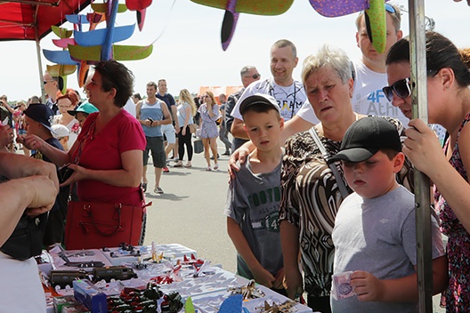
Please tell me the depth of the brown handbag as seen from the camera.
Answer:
349 centimetres
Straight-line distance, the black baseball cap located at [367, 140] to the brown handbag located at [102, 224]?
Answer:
159 centimetres
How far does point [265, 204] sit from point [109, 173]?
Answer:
81 centimetres
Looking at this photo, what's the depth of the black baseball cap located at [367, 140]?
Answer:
224 centimetres
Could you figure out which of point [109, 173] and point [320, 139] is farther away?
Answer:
Point [109, 173]
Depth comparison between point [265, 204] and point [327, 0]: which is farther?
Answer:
Point [265, 204]
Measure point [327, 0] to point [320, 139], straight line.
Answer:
67 centimetres
